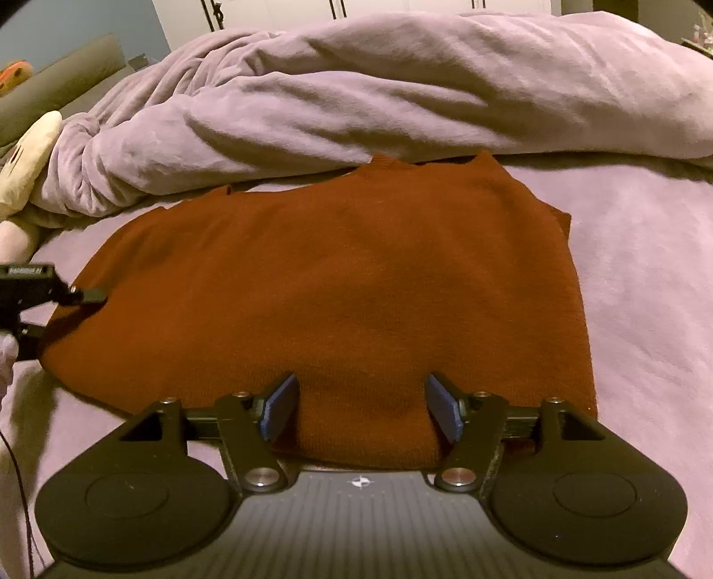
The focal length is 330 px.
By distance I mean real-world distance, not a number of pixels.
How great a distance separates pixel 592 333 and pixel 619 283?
5.3 cm

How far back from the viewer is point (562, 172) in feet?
0.861

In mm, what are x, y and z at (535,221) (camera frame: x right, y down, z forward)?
(115, -51, 193)

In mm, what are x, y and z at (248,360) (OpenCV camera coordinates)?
(-57, 32, 163)

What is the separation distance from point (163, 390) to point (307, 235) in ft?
0.478

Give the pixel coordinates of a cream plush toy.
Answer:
(26, 146)

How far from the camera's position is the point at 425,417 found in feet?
0.421

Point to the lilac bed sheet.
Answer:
[647, 290]

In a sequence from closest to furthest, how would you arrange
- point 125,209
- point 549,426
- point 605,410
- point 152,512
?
1. point 152,512
2. point 549,426
3. point 605,410
4. point 125,209

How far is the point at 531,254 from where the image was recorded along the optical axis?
181 mm

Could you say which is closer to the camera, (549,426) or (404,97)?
(549,426)

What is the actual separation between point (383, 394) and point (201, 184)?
14.76 inches

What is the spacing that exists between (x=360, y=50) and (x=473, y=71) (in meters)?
0.126

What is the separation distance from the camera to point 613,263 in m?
0.190

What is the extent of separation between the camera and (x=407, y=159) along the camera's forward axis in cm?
30.5

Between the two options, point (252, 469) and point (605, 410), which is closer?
point (252, 469)

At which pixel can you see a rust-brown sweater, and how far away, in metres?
(333, 290), 0.193 metres

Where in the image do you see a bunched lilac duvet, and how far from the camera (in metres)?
[400, 88], 0.281 metres

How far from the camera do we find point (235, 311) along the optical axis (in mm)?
204

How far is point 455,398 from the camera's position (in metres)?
0.099

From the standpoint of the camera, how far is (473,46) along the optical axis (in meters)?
0.233
